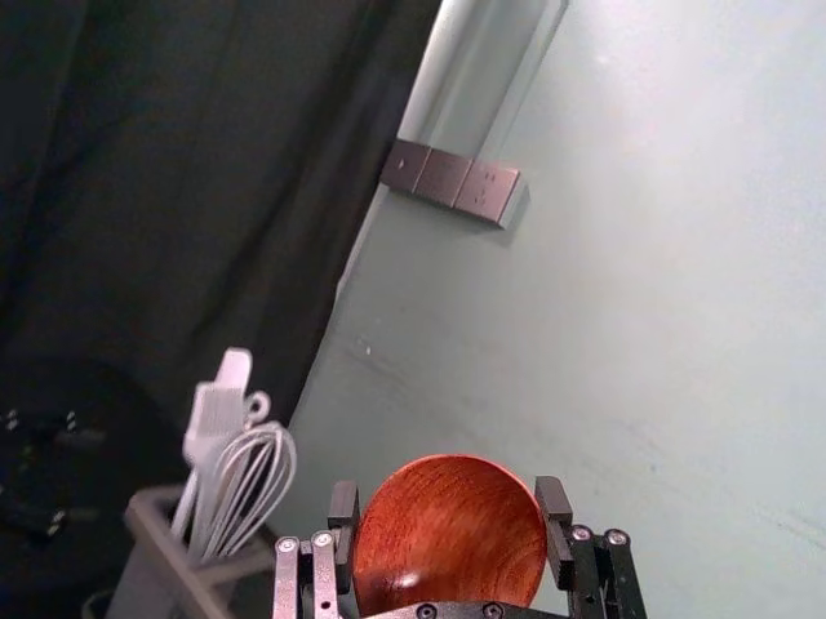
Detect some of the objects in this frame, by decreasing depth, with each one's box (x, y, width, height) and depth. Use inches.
- black curtain: [0, 0, 439, 423]; 30.8 in
- white whisk: [194, 422, 103, 139]; 13.1 in
- gray utensil holder: [106, 486, 169, 133]; 11.7 in

